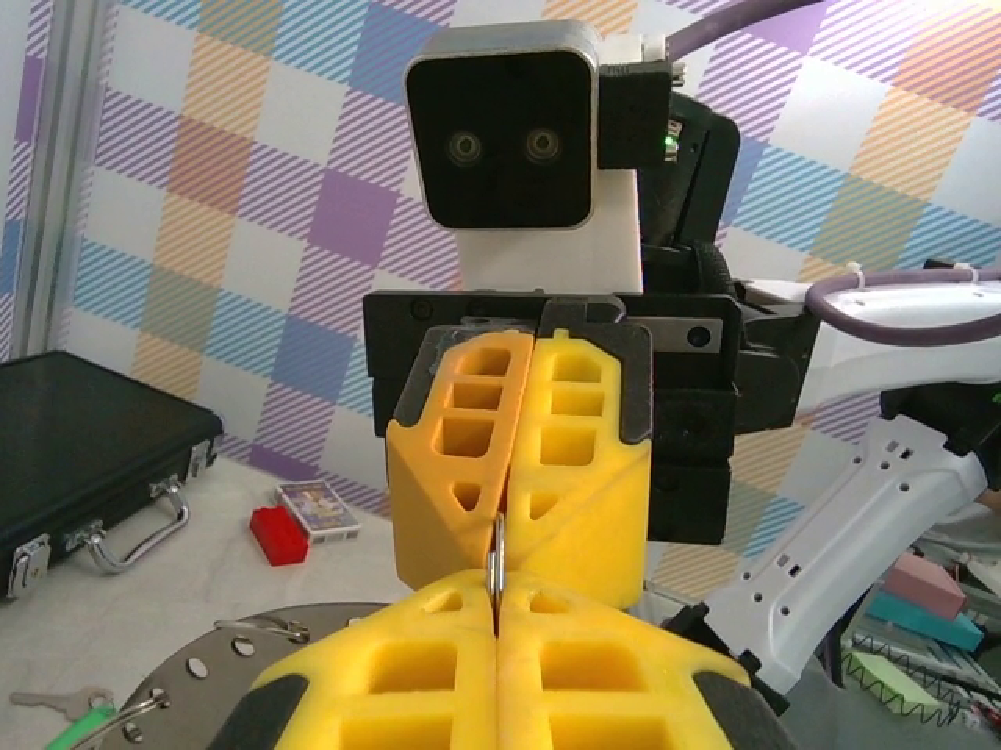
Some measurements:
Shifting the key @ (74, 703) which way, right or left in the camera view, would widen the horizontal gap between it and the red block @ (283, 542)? left
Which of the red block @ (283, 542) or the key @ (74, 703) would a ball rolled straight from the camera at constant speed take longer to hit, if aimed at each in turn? the red block
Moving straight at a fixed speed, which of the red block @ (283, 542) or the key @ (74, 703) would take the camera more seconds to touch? the red block
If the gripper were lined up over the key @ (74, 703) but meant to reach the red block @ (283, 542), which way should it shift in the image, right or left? right
